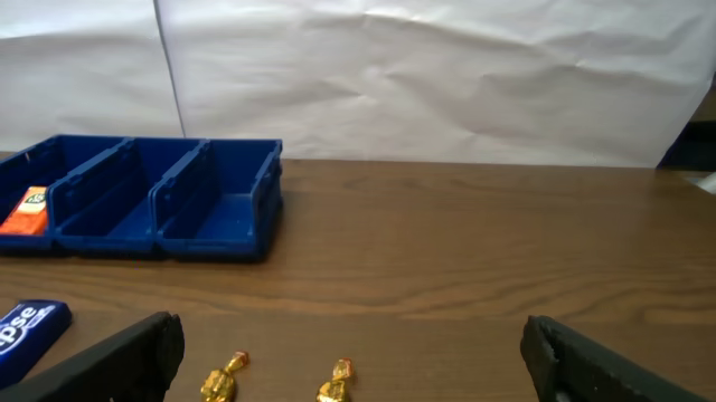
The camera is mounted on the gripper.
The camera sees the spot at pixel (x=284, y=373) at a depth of 0.273 m.
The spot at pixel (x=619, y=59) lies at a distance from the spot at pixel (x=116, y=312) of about 0.705 m.
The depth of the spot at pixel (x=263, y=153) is 0.469 m.
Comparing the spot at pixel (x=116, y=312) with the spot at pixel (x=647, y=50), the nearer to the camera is the spot at pixel (x=116, y=312).
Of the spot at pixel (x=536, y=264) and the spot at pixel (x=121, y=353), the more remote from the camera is the spot at pixel (x=536, y=264).
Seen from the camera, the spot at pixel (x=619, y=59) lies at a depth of 0.534 m.
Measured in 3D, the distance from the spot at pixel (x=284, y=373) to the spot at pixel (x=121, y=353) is 0.221 m.
